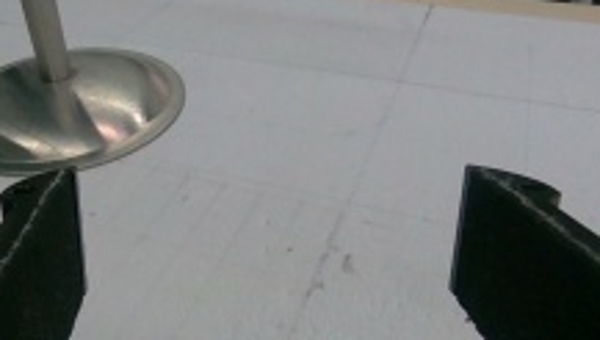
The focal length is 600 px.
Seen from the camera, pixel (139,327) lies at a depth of 21.9 centimeters.
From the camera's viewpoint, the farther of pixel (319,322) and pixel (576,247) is pixel (319,322).
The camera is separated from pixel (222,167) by 30.4 centimeters.
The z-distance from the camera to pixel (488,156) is 31.9 centimeters.
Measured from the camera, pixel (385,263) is 25.4 centimeters away.
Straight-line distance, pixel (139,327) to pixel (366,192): 12.6 centimeters.
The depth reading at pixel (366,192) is 29.2 centimeters.
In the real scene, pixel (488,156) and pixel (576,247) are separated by 24.7 centimeters, point to point.
